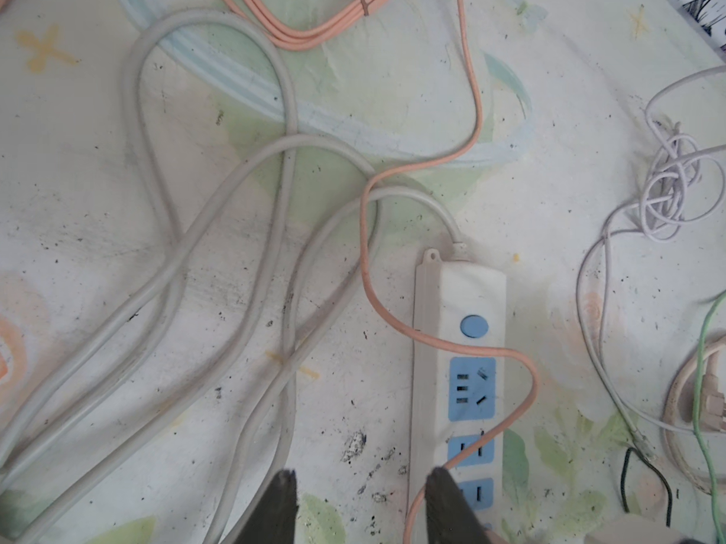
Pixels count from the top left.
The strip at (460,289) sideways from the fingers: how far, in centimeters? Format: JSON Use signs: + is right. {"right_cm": 6}
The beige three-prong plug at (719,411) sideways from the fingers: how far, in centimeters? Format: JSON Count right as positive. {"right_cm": 31}
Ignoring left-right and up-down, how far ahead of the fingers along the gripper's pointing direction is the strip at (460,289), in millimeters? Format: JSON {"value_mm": 144}
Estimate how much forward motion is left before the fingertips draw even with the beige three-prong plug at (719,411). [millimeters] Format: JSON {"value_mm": 186}
